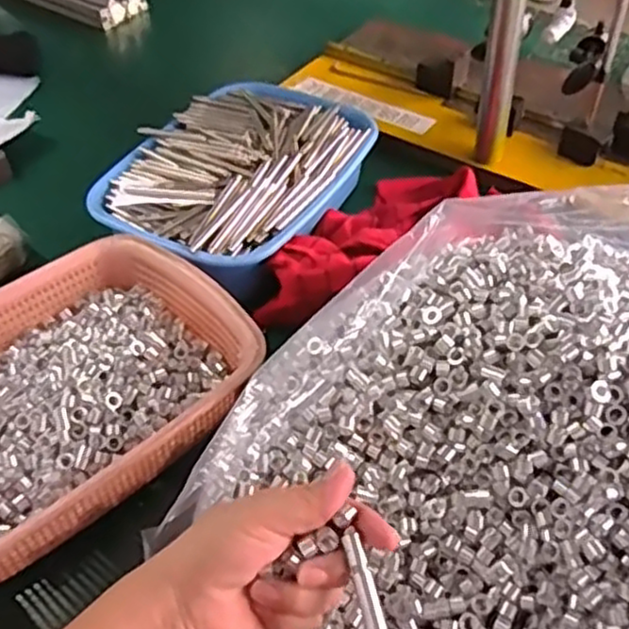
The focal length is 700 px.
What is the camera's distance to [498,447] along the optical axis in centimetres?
44.9

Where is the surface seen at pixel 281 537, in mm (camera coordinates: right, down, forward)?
(-18, 121, 375)

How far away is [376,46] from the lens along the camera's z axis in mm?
943

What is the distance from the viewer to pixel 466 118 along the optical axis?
83.1 cm

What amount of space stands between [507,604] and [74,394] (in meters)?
0.34

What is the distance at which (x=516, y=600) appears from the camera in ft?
1.36

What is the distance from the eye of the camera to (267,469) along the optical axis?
465mm

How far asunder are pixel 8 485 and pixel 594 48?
0.68 meters

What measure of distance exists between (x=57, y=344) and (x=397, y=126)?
47.1 centimetres

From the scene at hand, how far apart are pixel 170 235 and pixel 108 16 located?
1.891 feet

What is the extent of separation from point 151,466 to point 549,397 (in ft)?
0.93

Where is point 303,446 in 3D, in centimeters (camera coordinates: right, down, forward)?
(-0.7, 8.9, 46.6)

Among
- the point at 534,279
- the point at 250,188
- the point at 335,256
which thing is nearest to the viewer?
the point at 534,279

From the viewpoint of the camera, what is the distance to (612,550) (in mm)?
406

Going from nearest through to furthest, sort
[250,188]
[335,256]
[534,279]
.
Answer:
[534,279] → [335,256] → [250,188]

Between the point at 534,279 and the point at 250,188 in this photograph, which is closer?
the point at 534,279

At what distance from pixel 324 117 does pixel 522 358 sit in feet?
1.29

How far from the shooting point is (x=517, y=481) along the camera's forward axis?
0.44 meters

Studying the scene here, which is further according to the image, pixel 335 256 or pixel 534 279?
pixel 335 256

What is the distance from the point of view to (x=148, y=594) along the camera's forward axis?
370 millimetres

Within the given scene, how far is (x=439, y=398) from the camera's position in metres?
0.46

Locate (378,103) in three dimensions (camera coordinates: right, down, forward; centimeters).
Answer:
(7.8, -25.5, 86.6)
